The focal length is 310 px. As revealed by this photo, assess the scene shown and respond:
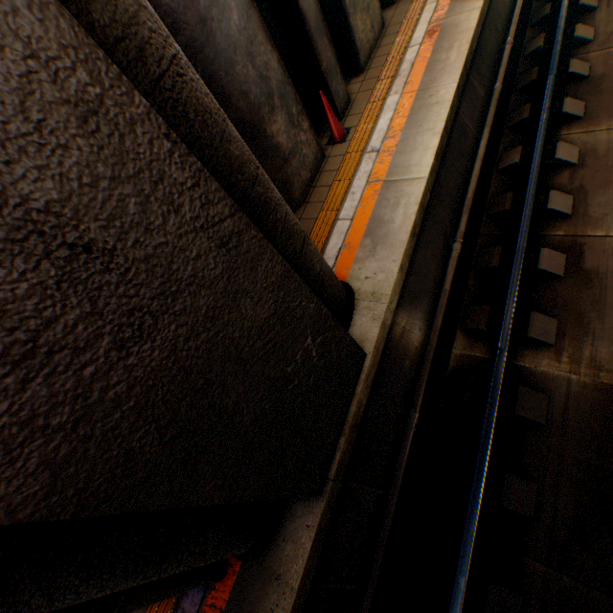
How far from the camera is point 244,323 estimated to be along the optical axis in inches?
70.5

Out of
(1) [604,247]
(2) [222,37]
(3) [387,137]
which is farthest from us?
(3) [387,137]

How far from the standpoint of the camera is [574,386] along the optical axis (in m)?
3.54

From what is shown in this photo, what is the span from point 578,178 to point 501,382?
3.43 metres

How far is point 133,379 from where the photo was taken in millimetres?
1290

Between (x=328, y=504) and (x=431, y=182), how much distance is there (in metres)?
4.39

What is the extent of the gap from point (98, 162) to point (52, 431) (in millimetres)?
955

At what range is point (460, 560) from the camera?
3033mm

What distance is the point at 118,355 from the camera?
122 cm

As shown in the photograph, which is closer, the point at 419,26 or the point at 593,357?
the point at 593,357

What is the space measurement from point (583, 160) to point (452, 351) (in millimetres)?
3619

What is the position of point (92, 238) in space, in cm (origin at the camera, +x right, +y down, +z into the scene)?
(-76, -24, 109)

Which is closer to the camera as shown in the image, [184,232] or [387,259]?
[184,232]

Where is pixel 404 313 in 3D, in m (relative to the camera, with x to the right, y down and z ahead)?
(1.35, 0.10, 4.20)

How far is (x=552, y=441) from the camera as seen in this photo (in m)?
3.41

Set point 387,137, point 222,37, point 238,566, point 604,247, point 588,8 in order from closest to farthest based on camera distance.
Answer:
1. point 238,566
2. point 222,37
3. point 604,247
4. point 387,137
5. point 588,8

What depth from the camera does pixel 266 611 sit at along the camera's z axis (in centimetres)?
282

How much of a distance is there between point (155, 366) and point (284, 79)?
4631mm

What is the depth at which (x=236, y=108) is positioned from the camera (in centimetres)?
380

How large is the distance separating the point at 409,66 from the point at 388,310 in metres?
4.91

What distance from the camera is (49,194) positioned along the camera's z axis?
38.3 inches

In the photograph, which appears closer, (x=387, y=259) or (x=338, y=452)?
(x=338, y=452)

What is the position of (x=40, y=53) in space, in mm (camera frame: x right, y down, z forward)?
(-787, -750, 908)
